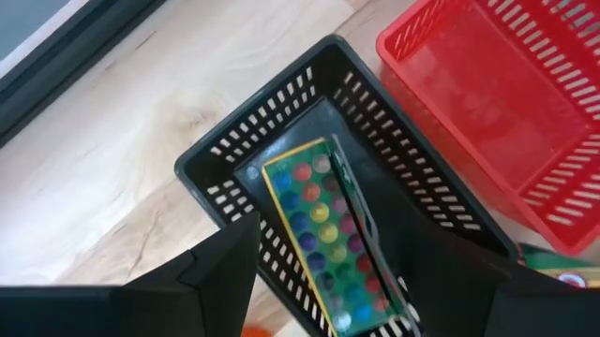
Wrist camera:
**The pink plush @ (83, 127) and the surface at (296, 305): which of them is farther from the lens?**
Pink plush not found

